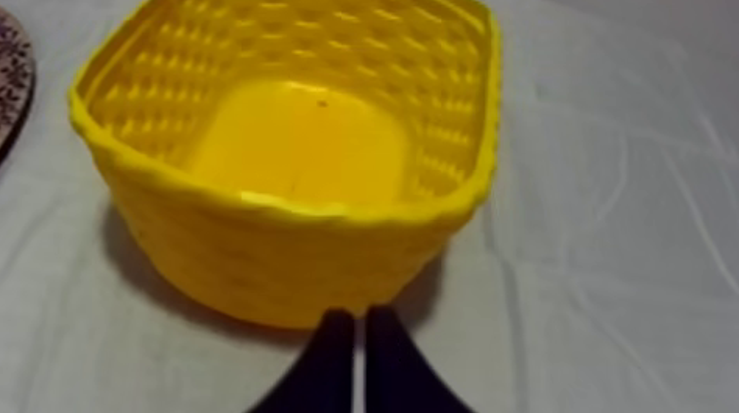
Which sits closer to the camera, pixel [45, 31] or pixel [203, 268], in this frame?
Pixel [203, 268]
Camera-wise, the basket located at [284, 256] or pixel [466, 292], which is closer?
The basket located at [284, 256]
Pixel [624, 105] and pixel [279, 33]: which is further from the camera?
Pixel [624, 105]
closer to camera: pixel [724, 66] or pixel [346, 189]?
Pixel [346, 189]
